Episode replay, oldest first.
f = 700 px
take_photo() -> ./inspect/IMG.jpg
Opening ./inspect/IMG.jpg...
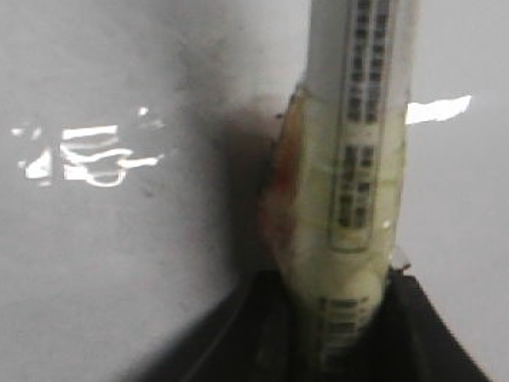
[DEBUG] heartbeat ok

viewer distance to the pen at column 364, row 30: 3 inches.
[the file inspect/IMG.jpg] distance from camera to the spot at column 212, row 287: 4 inches.
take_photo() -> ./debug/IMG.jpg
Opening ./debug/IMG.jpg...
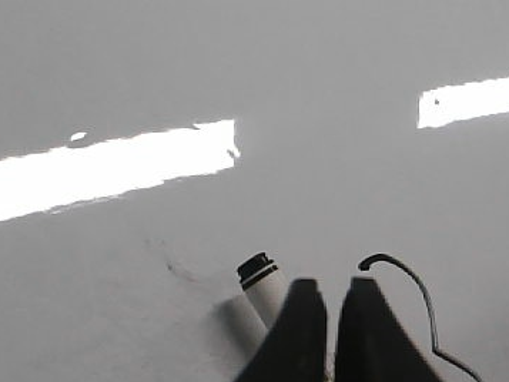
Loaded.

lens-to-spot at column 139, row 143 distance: 12 inches.
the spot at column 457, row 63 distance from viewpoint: 17 inches.
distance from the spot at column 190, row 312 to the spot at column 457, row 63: 10 inches.
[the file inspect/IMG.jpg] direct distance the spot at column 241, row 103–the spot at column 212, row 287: 1 inch.
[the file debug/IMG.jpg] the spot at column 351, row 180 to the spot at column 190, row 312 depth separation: 3 inches.
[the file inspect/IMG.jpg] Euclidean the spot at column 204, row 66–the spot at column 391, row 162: 1 inch.
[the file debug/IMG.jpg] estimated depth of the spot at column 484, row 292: 14 inches.
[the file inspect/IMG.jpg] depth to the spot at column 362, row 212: 4 inches.
